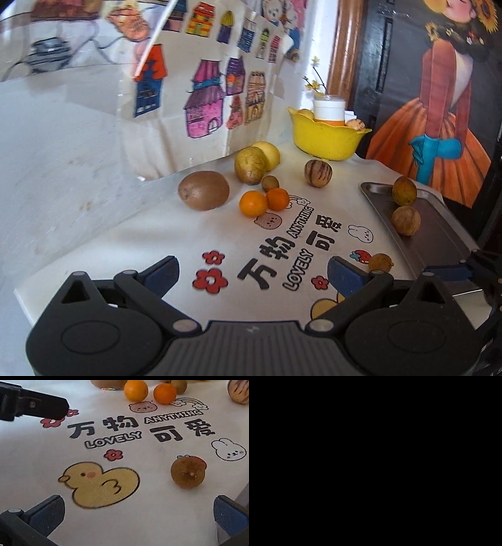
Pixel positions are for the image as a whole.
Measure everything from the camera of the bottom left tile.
Input: Looking at the small brown longan at (188,471), how wide is it? A rough figure will do. Reply in plain English.
Output: Best guess: 3cm.
Input: Who's closer to the camera, the striped melon at (242,388) or the small brown longan at (188,471)? Reply in plain English.
Output: The small brown longan is the nearer one.
Input: The small brown longan at (188,471) is how far from the striped melon at (242,388)? A rough figure will do. Reply in plain English.
Output: Roughly 20cm in a straight line.
